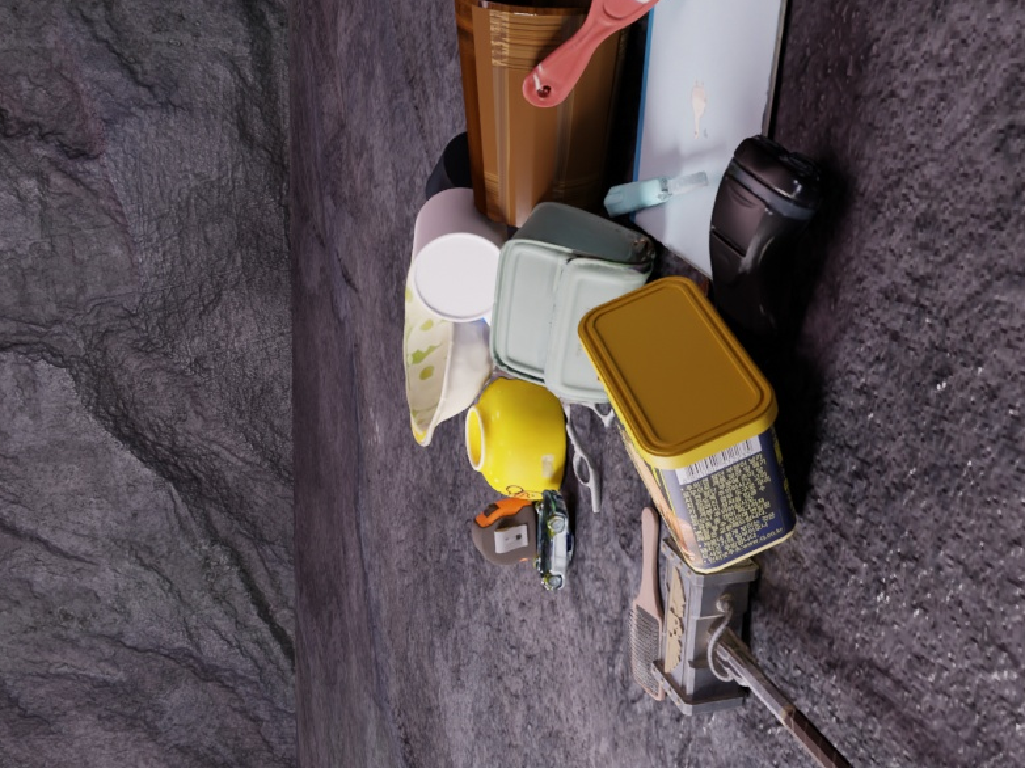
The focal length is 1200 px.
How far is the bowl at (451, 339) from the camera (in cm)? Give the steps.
Edge pixels: (439, 236), (427, 445)
Actual span across the view ~ 19.2 cm
Span in the image = sqrt((439 - 427)**2 + (445 - 236)**2) = 209 px
Depth = focal length * actual span / span in the image = 1200 * 19.2 / 209 = 110.2 cm
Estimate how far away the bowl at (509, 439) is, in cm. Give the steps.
Edge pixels: (515, 379), (515, 497)
Actual span across the view ~ 10.5 cm
Span in the image = 497 - 379 = 118 px
Depth = focal length * actual span / span in the image = 1200 * 10.5 / 118 = 106.8 cm
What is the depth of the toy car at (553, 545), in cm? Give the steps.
Edge pixels: (553, 490), (554, 590)
Actual span across the view ~ 8.5 cm
Span in the image = sqrt((554 - 553)**2 + (590 - 490)**2) = 100 px
Depth = focal length * actual span / span in the image = 1200 * 8.5 / 100 = 102.0 cm
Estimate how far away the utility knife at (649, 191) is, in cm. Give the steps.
Edge pixels: (602, 204), (708, 181)
Actual span across the view ~ 7.2 cm
Span in the image = sqrt((708 - 602)**2 + (204 - 181)**2) = 108 px
Depth = focal length * actual span / span in the image = 1200 * 7.2 / 108 = 80.0 cm
